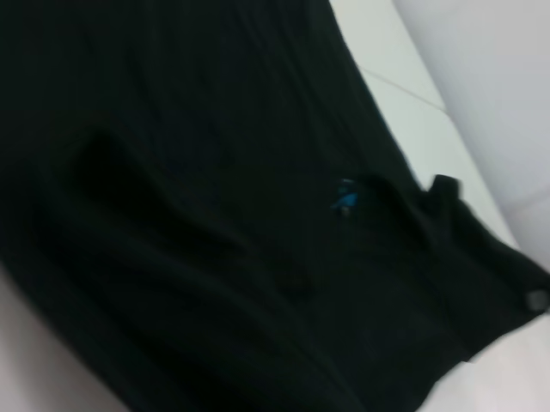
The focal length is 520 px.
> The label at pixel (344, 197) further away than the spot at pixel (143, 45)?
yes
> how far away is the spot at pixel (259, 76) from the camera in this shot
No need to be exact.
16 inches
> the depth at the spot at pixel (471, 303)? No need to be exact.
19 inches
> Depth estimate for the spot at pixel (455, 284), please. No need to be exact.
19 inches
> Could you estimate how far the spot at pixel (102, 80) is from the camera? No need to be exact.
11 inches
